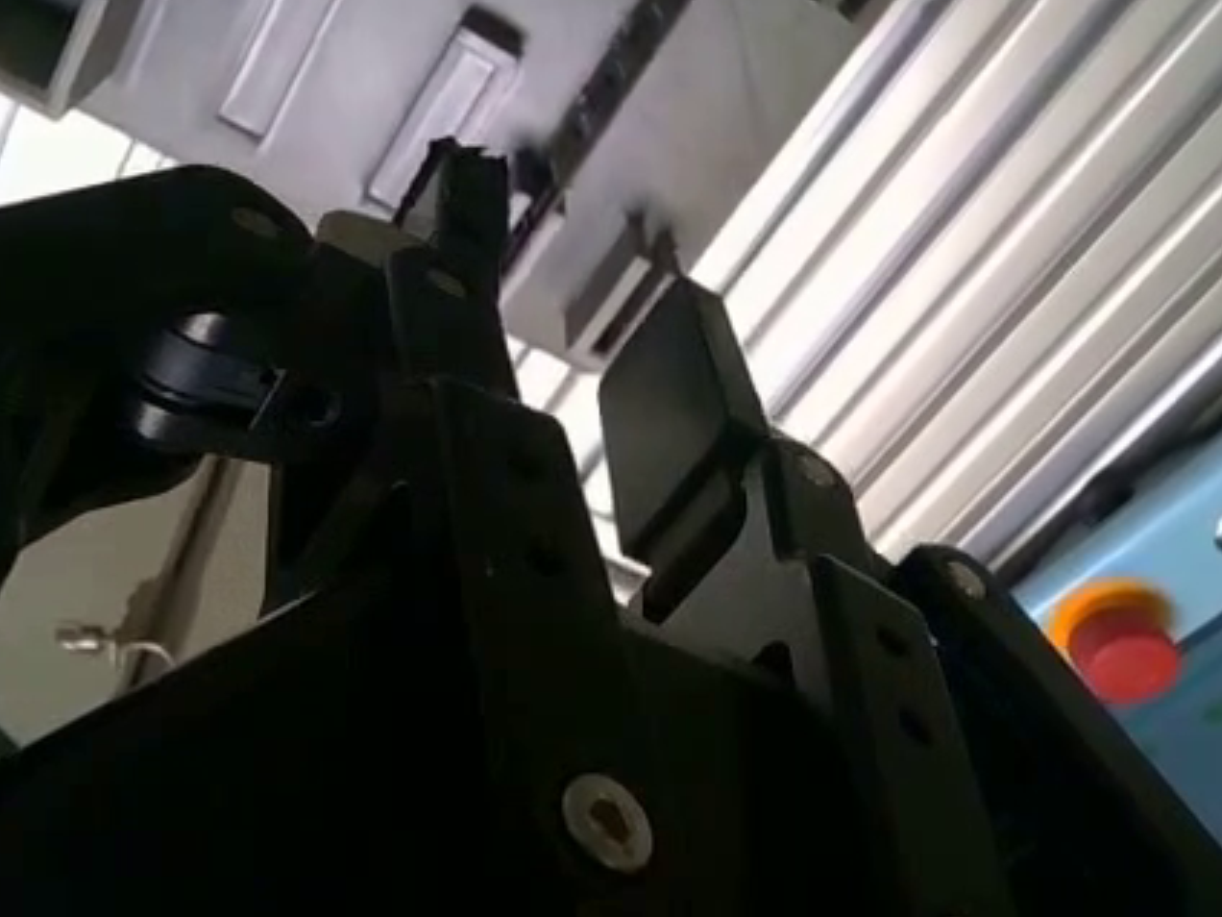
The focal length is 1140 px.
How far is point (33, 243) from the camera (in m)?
0.091
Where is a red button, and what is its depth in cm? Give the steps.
Position in the image: (1122, 653)
Opposite edges: (1098, 609), (1148, 696)
Span in the image = √((1148 − 1098)² + (696 − 609)²) = 100 px
True span ≈ 3.0 cm
Depth = focal length × true span / span in the image = 1140 × 3.0 / 100 = 34.2 cm
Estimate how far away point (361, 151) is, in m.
0.300
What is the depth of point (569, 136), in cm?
29.8
